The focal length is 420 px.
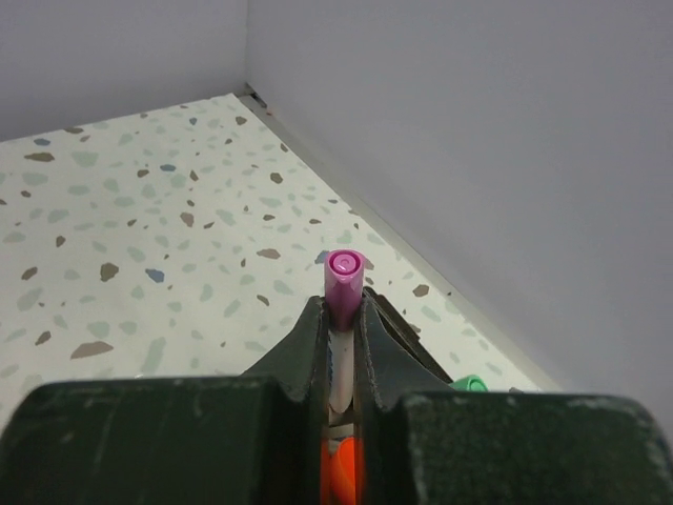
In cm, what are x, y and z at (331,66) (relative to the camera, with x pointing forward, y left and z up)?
(47.0, 1.5, 21.9)

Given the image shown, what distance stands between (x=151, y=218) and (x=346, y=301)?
332mm

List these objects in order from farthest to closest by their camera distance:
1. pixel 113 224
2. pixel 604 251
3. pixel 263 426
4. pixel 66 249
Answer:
pixel 113 224 > pixel 66 249 > pixel 604 251 > pixel 263 426

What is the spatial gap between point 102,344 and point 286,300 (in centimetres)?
14.8

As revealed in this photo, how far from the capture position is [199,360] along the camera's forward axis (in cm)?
32.2

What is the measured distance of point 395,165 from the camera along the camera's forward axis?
1.500 feet

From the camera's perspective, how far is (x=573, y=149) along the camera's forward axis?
0.310 meters

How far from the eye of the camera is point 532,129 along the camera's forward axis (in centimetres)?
32.8

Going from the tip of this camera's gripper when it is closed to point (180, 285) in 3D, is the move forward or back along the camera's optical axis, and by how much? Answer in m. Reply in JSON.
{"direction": "forward", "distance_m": 0.211}

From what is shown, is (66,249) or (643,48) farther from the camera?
(66,249)

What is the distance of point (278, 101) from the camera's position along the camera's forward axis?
0.572 m

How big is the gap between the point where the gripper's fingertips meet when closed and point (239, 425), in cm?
11.2

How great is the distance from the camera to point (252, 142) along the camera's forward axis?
20.01 inches

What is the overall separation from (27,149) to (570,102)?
510mm

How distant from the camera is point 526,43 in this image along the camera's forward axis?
0.306m

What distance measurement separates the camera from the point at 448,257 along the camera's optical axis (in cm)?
44.8

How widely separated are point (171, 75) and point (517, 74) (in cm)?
42.6

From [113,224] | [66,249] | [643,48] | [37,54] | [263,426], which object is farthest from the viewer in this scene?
[37,54]

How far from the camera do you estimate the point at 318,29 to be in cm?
46.2

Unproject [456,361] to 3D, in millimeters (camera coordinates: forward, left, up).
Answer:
(369, -100, -91)

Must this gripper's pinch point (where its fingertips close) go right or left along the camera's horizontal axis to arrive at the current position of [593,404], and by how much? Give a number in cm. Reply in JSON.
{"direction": "right", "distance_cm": 2.1}

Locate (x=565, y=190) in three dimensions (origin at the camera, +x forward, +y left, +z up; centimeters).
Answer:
(32.8, -17.6, 5.4)

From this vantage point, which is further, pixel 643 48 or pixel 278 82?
pixel 278 82

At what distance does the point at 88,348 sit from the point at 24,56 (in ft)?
1.057

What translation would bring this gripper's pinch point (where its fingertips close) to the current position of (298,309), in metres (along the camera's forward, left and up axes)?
(0.220, 0.040, -0.027)

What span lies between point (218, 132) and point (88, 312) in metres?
0.274

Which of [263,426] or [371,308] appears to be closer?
[263,426]
